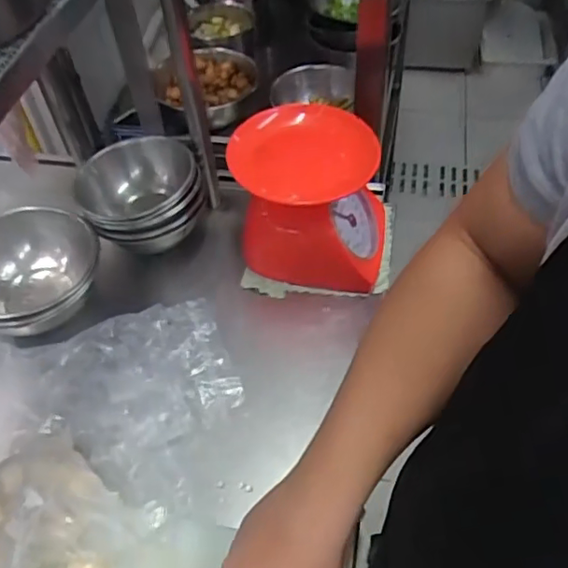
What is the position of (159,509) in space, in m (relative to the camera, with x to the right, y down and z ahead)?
(-0.117, 0.211, 0.541)

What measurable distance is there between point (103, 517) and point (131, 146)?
503mm

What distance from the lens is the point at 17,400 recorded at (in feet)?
2.135

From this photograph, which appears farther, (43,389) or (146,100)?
(146,100)

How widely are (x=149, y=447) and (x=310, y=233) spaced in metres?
0.309

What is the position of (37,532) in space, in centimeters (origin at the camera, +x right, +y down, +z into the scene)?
(-19.3, 19.6, 45.5)

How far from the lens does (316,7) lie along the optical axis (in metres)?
1.066

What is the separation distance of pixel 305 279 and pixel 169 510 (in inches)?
12.40

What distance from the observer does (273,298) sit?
0.735m

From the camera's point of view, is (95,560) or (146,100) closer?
(95,560)

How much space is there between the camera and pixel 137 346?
67.4cm

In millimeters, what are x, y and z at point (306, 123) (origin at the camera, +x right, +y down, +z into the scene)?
(27, -192, 692)

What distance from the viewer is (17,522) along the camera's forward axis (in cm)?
48.0

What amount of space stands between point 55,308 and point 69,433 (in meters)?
0.141

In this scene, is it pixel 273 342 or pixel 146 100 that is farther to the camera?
pixel 146 100

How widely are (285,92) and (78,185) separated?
0.392m

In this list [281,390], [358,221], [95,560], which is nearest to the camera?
[95,560]

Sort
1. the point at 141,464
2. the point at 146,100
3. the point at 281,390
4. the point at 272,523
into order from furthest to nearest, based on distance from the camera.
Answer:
1. the point at 146,100
2. the point at 281,390
3. the point at 141,464
4. the point at 272,523

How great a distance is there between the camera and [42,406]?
0.640m

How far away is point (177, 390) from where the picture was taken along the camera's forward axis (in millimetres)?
635

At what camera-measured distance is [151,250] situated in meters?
0.779

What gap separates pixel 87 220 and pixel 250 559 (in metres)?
0.450

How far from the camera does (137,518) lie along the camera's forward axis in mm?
523
